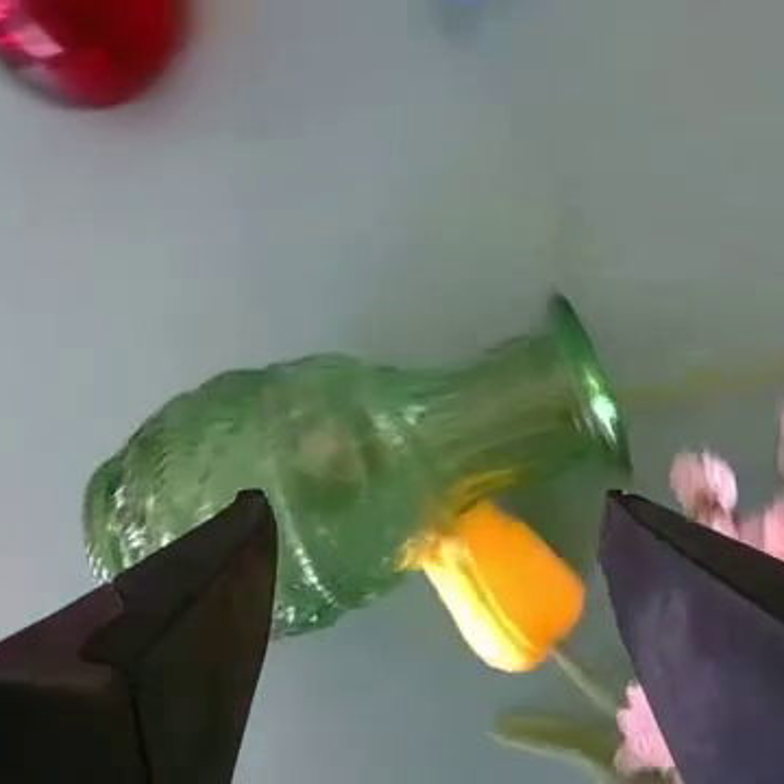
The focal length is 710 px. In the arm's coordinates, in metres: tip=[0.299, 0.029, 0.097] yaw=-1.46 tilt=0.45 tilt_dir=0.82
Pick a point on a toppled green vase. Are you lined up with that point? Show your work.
Toppled green vase: pixel (353, 475)
Where the gripper would land: (500, 474)
Error right in the image ≈ -0.031 m
Error up in the image ≈ 0.001 m
Image right, in the arm's axes = (cos(yaw), sin(yaw)) = (cos(-1.46), sin(-1.46)) = (0.111, -0.994)
Image up, in the arm's axes = (-sin(yaw), cos(yaw)) = (0.994, 0.111)
Move = error right * image right + error up * image up = -0.031 * (0.111, -0.994) + 0.001 * (0.994, 0.111) = (-0.002, 0.031) m
Goal = tip + move = (0.299, 0.029) + (-0.002, 0.031) = (0.297, 0.060) m
Length of the move = sqrt((-0.002)^2 + 0.031^2) = 0.031 m
Lined up (within 0.02 m)? 0.031 >= 0.02, so no
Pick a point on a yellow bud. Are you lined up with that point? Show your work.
Yellow bud: pixel (499, 586)
Where the gripper would land: (500, 474)
Error right in the image ≈ -0.001 m
Error up in the image ≈ -0.029 m
Image right, in the arm's axes = (cos(yaw), sin(yaw)) = (cos(-1.46), sin(-1.46)) = (0.111, -0.994)
Image up, in the arm's axes = (-sin(yaw), cos(yaw)) = (0.994, 0.111)
Move = error right * image right + error up * image up = -0.001 * (0.111, -0.994) + (-0.029) * (0.994, 0.111) = (-0.029, -0.002) m
Goal = tip + move = (0.299, 0.029) + (-0.029, -0.002) = (0.270, 0.027) m
Length of the move = sqrt((-0.029)^2 + (-0.002)^2) = 0.029 m
Lined up (within 0.02 m)? 0.029 >= 0.02, so no
